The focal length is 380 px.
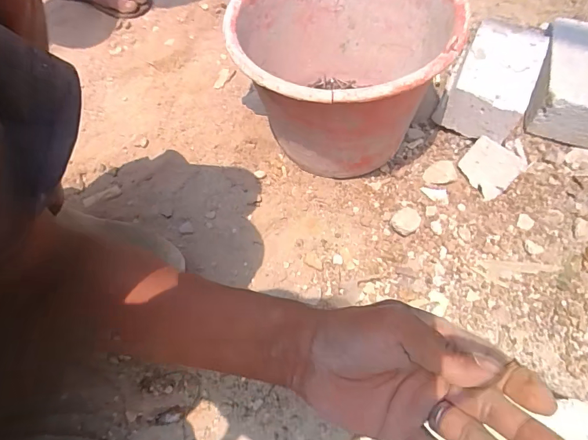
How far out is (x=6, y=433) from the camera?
1.282 ft

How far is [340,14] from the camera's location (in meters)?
0.576

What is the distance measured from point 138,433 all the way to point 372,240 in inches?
14.46

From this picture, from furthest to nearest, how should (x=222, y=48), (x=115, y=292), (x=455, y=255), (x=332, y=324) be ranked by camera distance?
(x=222, y=48), (x=455, y=255), (x=115, y=292), (x=332, y=324)

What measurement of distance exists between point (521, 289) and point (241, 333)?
0.385 meters

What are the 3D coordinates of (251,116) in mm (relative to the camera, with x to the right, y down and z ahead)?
(-71, -174, 646)

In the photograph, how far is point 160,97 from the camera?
67.8 centimetres

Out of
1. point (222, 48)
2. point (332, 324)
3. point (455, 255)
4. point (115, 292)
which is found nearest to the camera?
point (332, 324)

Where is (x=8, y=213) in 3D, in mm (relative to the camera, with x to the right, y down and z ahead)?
(-161, -4, 217)

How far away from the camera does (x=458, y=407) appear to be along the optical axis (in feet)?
0.762

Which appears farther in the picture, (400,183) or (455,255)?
(400,183)

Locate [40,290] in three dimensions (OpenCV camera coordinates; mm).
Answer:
(-184, 51, 278)

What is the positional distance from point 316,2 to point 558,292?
0.514 metres

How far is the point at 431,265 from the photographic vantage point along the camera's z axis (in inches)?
19.90

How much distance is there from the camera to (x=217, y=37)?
75.1 centimetres

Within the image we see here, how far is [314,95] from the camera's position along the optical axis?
0.384 metres

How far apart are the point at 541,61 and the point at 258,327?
587mm

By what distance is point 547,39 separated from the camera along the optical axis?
59.9 centimetres

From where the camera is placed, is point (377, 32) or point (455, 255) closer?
point (455, 255)

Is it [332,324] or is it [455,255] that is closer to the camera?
[332,324]

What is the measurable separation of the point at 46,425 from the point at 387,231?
1.510 ft

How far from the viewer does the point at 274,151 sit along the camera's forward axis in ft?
2.007

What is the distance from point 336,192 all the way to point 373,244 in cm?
9.6
